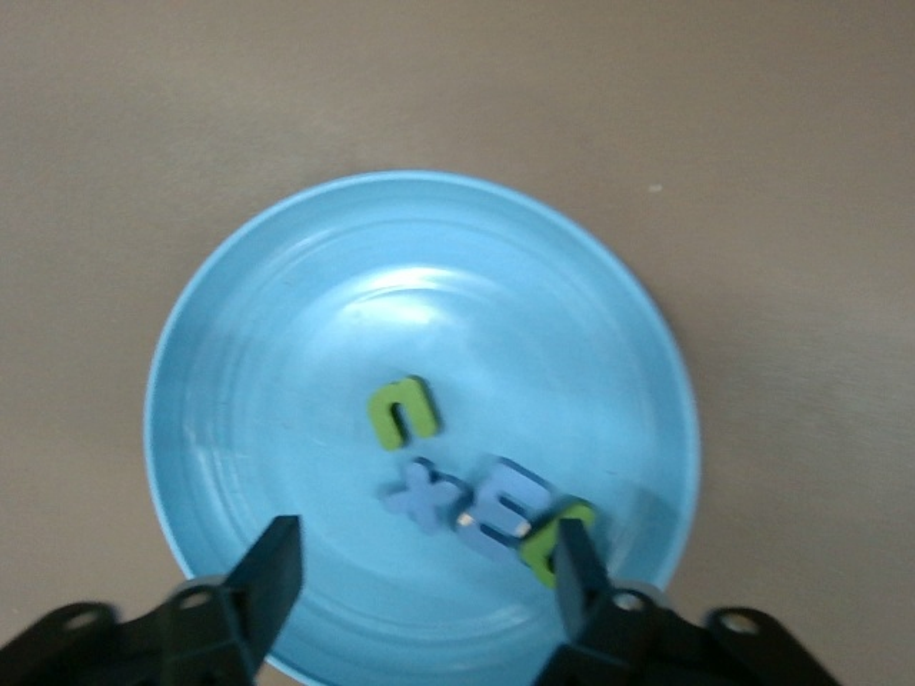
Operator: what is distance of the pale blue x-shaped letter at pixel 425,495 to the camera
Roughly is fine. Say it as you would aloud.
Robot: Twenty-one centimetres
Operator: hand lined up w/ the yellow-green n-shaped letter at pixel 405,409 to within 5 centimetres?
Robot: Yes
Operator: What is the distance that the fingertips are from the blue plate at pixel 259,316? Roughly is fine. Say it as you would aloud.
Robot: Eleven centimetres
